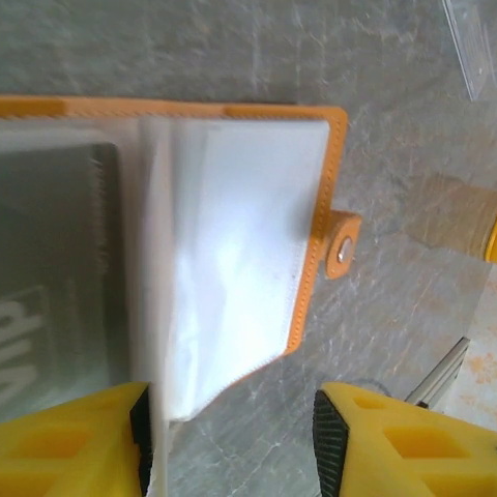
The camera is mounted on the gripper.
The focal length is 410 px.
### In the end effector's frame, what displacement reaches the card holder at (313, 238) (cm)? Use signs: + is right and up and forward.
[+2.9, +0.9, +7.0]

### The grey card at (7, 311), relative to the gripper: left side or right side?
left

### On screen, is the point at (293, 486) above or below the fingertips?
below

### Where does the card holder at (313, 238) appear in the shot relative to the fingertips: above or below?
above

